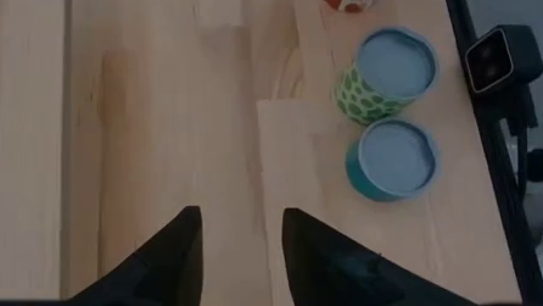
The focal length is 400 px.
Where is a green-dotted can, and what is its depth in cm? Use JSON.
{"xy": [390, 76], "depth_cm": 30.4}
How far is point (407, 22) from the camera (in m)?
0.38
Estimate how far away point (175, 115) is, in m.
0.35
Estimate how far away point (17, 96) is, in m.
0.20
